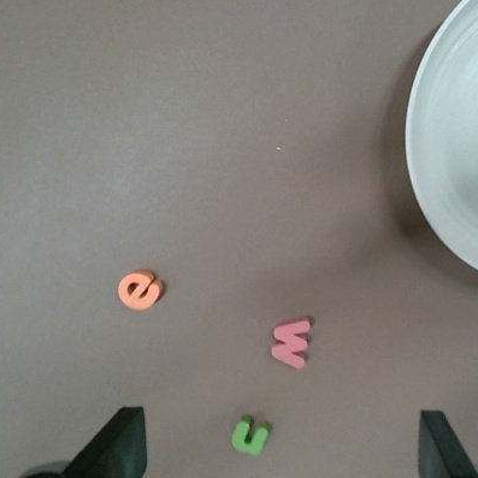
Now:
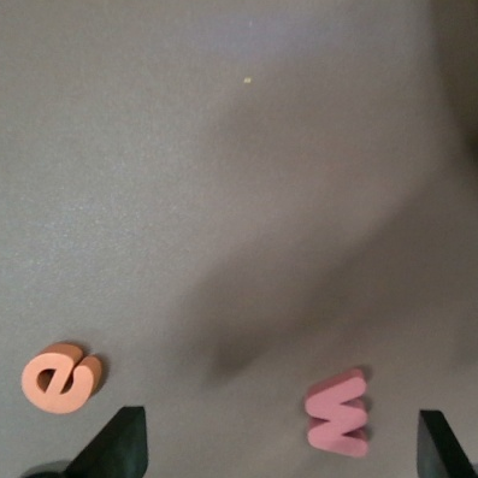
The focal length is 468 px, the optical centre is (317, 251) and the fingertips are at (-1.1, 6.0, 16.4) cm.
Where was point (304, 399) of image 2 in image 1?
[274, 327]
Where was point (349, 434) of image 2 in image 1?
[295, 353]
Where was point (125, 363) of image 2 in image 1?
[177, 287]
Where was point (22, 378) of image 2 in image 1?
[118, 286]
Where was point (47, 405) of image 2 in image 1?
[130, 303]
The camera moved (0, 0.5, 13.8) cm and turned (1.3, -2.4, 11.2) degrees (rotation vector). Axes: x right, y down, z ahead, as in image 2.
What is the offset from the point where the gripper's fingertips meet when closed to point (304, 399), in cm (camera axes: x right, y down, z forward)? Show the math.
In image 1: (274, 327)
Lens distortion: small
With the camera's turn undone = (274, 327) rotated by (-1.3, 2.4, -11.2) degrees = (310, 343)
Shift in y = 343 - 399 = -56 px
Pixels from centre = 343 - 251 = 92 px
Depth = (focal length * move down - pixels from centre * move ahead) / shift = (468 * 0.5 - 92 * 13.8) / (-56) = (234 - 1269.6) / (-56) = -1035.6 / (-56) = 18.5 cm
Right of the camera = (x - centre x) * depth / focal length = (304 - 317) * 18.5 / 468 = -0.5 cm
Down from the camera = (y - centre y) * depth / focal length = (399 - 251) * 18.5 / 468 = 5.9 cm
Offset = (right, down, depth) - fingertips = (-0.5, 5.9, 18.5) - (-1.1, 6.0, 16.4) = (0.6, -0.1, 2.1) cm
Between the fingers? no
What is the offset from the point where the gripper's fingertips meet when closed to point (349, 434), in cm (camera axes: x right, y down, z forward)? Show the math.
In image 1: (295, 353)
Lens distortion: small
With the camera's turn undone = (295, 353) rotated by (-1.3, 2.4, -11.2) degrees = (336, 365)
Shift in y = 365 - 434 = -69 px
Pixels from centre = 365 - 251 = 114 px
Depth = (focal length * move down - pixels from centre * move ahead) / shift = (468 * 0.5 - 114 * 13.8) / (-69) = (234 - 1573.2) / (-69) = -1339.2 / (-69) = 19.4 cm
Right of the camera = (x - centre x) * depth / focal length = (349 - 317) * 19.4 / 468 = 1.3 cm
Down from the camera = (y - centre y) * depth / focal length = (434 - 251) * 19.4 / 468 = 7.6 cm
Offset = (right, down, depth) - fingertips = (1.3, 7.6, 19.4) - (-1.1, 6.0, 16.4) = (2.4, 1.6, 3.0) cm
Between the fingers? no
